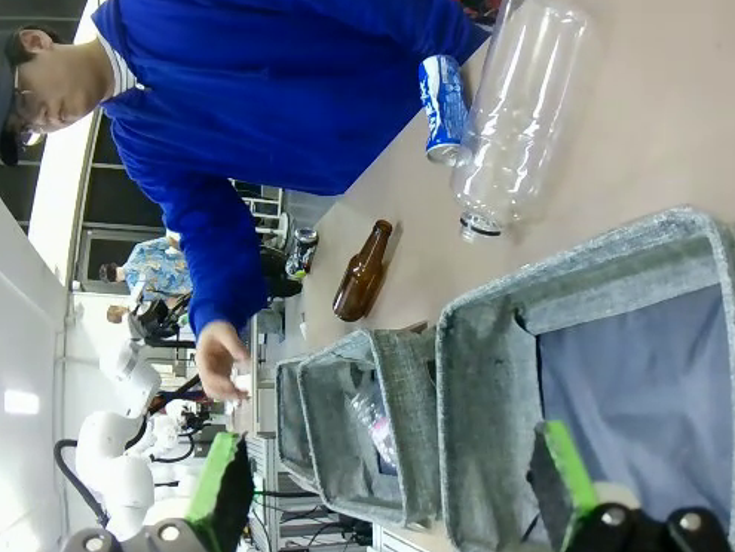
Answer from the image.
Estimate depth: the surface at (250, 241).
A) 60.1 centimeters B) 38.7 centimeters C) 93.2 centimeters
C) 93.2 centimeters
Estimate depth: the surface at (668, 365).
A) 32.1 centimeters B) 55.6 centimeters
A) 32.1 centimeters
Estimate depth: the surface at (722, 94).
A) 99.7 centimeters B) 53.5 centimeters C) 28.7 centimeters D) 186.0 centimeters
C) 28.7 centimeters
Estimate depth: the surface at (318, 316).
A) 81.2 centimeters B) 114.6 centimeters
B) 114.6 centimeters
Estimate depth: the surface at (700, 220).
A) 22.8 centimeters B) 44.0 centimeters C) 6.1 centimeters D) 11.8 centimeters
A) 22.8 centimeters
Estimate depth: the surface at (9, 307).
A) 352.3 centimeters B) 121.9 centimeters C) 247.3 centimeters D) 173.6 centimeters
A) 352.3 centimeters
